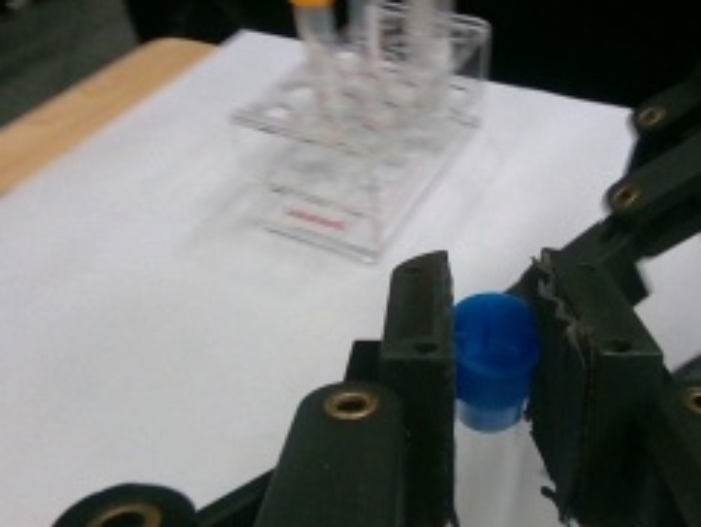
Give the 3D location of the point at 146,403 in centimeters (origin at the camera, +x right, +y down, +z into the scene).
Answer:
(-8.9, 6.3, 29.4)

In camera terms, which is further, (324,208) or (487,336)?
(324,208)

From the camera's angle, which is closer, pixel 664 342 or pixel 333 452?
pixel 333 452

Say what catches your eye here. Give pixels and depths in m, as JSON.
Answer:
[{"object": "blue-capped tube", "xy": [493, 374], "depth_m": 0.089}]

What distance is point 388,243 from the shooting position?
1.160 feet

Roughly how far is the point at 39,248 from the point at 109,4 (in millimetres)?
2129

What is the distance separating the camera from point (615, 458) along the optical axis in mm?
76

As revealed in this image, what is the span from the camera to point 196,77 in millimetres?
517

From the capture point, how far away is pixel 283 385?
0.292 meters

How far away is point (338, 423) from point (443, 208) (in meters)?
0.314

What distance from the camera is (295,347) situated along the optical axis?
1.010ft

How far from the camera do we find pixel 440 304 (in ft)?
0.291

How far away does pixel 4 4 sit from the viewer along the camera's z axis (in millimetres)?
2172

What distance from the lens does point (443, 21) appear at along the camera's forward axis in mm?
362

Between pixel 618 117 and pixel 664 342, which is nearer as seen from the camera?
pixel 664 342

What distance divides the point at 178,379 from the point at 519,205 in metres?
0.210

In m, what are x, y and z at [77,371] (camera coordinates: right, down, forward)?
(-0.126, 0.051, 0.311)

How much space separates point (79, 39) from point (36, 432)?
202.7 centimetres
